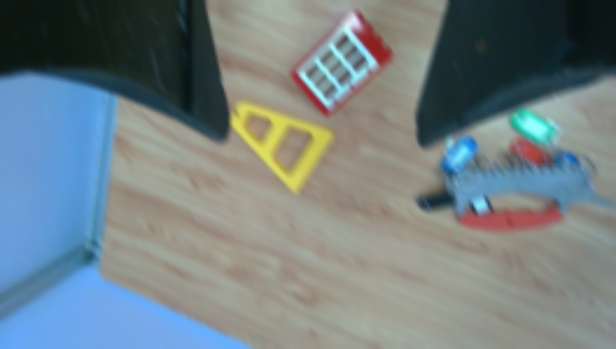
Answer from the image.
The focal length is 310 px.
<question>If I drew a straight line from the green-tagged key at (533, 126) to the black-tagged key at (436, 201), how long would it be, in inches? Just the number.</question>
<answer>5.3</answer>
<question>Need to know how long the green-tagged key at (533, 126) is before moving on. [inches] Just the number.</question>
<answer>2.1</answer>
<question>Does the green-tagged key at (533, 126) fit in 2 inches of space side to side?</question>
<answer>Yep.</answer>
